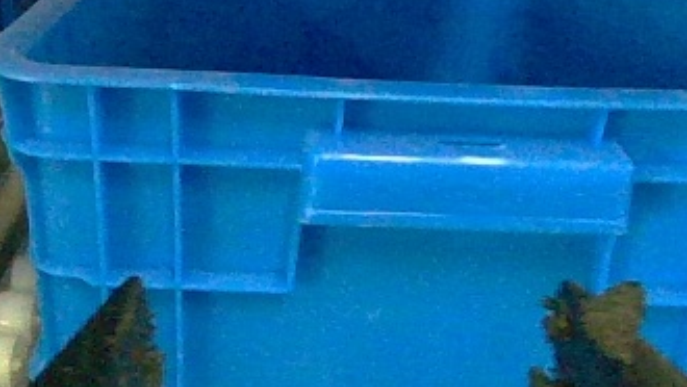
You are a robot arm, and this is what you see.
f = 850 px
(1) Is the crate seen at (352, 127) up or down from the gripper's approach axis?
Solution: Down
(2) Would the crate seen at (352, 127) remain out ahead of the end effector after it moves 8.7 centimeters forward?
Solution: Yes
